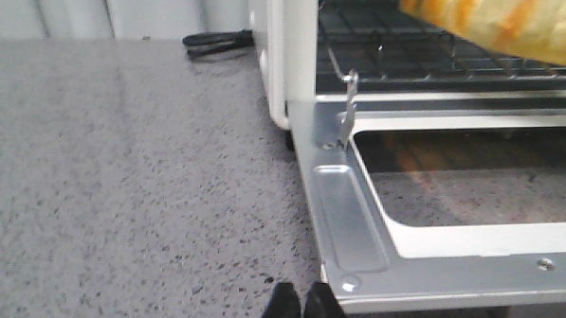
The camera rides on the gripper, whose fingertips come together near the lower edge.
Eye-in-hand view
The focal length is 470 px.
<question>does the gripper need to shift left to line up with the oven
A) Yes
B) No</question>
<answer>B)</answer>
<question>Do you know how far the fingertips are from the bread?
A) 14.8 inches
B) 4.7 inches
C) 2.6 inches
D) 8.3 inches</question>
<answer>D)</answer>
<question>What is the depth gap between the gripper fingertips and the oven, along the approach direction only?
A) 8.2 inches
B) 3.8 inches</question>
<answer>A)</answer>
